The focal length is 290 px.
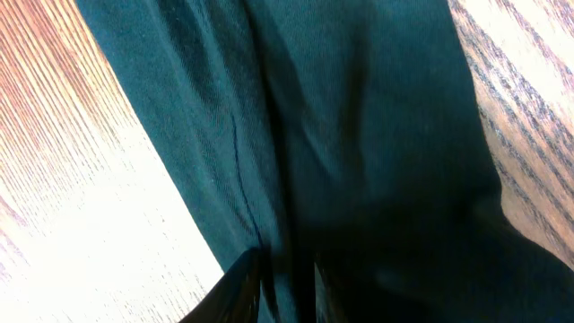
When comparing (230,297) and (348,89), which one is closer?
(230,297)

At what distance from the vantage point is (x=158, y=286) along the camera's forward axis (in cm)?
15.4

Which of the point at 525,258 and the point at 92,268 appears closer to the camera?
the point at 525,258

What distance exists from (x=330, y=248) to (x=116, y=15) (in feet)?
0.453

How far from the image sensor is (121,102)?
14.2 cm

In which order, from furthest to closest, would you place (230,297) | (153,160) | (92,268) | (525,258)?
(92,268) > (153,160) > (525,258) > (230,297)

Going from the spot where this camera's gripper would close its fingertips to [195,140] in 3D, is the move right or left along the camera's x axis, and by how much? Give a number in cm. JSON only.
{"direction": "left", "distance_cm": 3.8}

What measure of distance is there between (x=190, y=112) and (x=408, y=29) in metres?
0.090

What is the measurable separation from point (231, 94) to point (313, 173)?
44 millimetres

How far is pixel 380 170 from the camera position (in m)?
0.107

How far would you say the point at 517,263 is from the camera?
0.334ft

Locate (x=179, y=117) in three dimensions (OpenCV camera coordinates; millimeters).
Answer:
(-46, -19, 128)

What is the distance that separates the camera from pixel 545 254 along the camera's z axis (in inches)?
3.97

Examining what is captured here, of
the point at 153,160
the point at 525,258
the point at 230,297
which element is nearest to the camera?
the point at 230,297

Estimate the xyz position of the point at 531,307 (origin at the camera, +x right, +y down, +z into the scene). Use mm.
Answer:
(86, 51, 101)

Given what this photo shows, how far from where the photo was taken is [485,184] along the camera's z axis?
0.334 feet

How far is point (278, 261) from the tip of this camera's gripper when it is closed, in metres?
0.019

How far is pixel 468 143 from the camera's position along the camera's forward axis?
0.101m

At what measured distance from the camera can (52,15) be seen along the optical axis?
0.477 feet

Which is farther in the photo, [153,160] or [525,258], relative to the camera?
[153,160]

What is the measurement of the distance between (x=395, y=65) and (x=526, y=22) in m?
0.042

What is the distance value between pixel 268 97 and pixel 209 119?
2.7 centimetres

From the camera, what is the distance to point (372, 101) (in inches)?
4.17

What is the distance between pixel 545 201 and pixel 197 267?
14.7cm

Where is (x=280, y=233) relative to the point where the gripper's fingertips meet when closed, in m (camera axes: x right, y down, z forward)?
(-0.001, -0.006, 0.018)

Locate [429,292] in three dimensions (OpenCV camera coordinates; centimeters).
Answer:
(5.5, 5.0, 10.9)

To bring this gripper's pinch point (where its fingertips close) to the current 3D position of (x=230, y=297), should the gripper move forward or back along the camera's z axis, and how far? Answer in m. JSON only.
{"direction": "back", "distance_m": 0.032}
